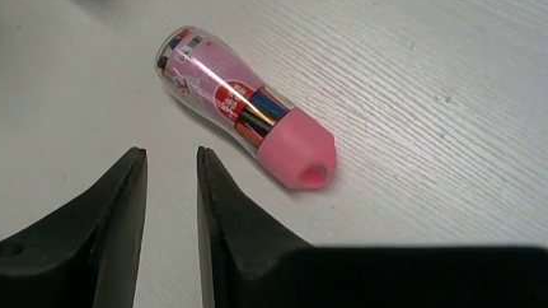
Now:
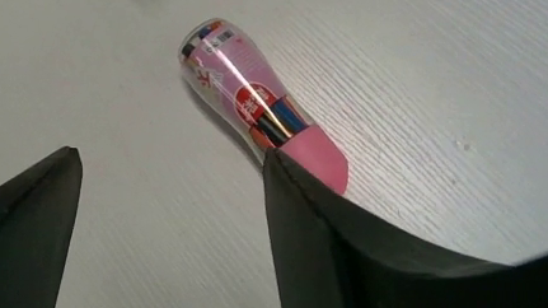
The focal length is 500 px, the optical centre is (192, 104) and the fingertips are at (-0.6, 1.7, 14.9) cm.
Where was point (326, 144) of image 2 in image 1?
[310, 124]
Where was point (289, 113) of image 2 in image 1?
[269, 103]
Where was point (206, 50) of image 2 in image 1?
[179, 59]
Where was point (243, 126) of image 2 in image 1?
[227, 123]
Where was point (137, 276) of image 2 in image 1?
[161, 287]
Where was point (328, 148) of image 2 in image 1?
[313, 128]
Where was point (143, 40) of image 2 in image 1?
[122, 61]
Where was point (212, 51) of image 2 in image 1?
[185, 59]
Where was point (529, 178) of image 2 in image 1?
[514, 117]
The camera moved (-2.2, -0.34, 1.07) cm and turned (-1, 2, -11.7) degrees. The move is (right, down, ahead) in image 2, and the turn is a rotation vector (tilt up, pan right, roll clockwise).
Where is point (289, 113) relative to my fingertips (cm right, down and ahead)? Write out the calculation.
Match in image 1: (269, 103)
Lens distortion: small
Without the rotation = (269, 103) rotated by (1, -2, 11.7) degrees = (251, 108)
Shift in x = 251 - 289 = -38 px
Pixels from centre = 251 - 192 = 59 px
Depth = (focal length · move right - pixels from centre · move ahead) / shift = (500 · (-2.2) - 59 · 1.07) / (-38) = (-1100 - 63.13) / (-38) = -1163.13 / (-38) = 30.6 cm
Right of the camera = (x - centre x) · depth / focal length = (289 - 192) · 30.6 / 500 = 5.9 cm
Down from the camera = (y - centre y) · depth / focal length = (113 - 104) · 30.6 / 500 = 0.6 cm
From the fingertips = (right, down, depth) - fingertips = (5.9, 0.6, 30.6) - (-0.6, 1.7, 14.9) = (6.5, -1.1, 15.7) cm
Between the fingers? no
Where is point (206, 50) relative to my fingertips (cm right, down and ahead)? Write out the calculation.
Match in image 1: (179, 59)
Lens distortion: small
Without the rotation = (179, 59) rotated by (1, -2, 11.7) degrees = (172, 47)
Shift in x = 172 - 206 = -34 px
Pixels from centre = 172 - 192 = -20 px
Depth = (focal length · move right - pixels from centre · move ahead) / shift = (500 · (-2.2) - (-20) · 1.07) / (-34) = (-1100 - (-21.4)) / (-34) = -1078.6 / (-34) = 31.7 cm
Right of the camera = (x - centre x) · depth / focal length = (206 - 192) · 31.7 / 500 = 0.9 cm
Down from the camera = (y - centre y) · depth / focal length = (50 - 104) · 31.7 / 500 = -3.4 cm
From the fingertips = (right, down, depth) - fingertips = (0.9, -3.4, 31.7) - (-0.6, 1.7, 14.9) = (1.5, -5.1, 16.8) cm
Between the fingers? no
